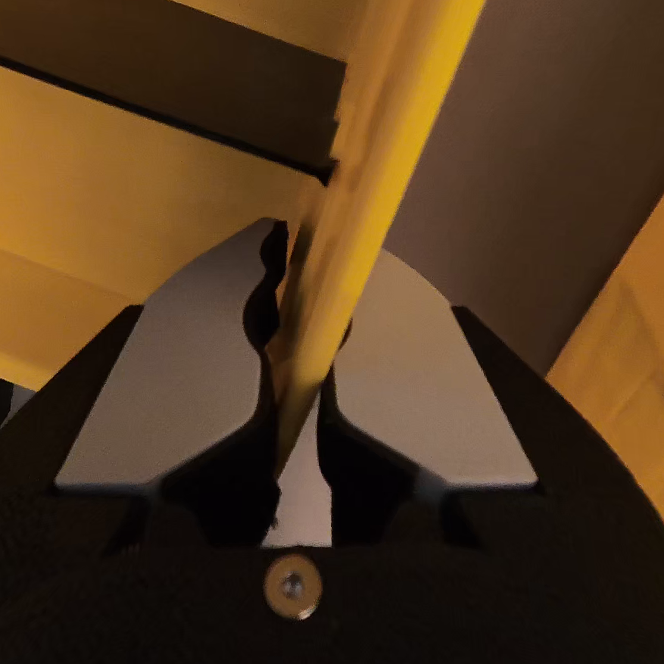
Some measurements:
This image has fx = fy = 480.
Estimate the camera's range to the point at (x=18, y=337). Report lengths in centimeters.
19.1 cm
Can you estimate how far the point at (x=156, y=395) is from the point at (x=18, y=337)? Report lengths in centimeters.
15.2 cm
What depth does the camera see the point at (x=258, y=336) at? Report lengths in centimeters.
10.6 cm
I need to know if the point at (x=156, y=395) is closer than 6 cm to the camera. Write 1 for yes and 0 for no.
0
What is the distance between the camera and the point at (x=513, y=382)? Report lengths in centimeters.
8.4 cm
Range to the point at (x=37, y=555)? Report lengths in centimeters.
6.0 cm
